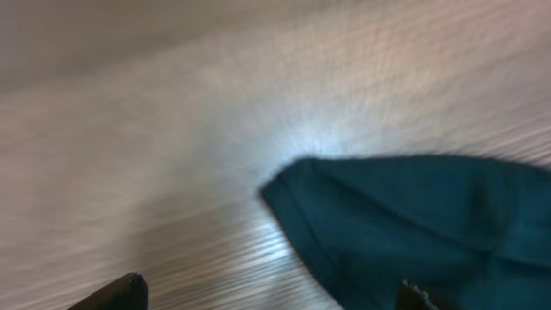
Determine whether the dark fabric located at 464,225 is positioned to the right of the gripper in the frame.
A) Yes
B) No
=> A
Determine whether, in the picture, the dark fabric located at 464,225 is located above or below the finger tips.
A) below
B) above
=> B
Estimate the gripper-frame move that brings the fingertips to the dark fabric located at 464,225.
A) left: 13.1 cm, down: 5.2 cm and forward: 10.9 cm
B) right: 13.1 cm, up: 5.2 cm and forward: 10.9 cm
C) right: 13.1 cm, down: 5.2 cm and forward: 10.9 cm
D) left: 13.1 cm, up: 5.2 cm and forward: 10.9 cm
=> C
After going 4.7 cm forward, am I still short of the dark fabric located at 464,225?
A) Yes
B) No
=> A
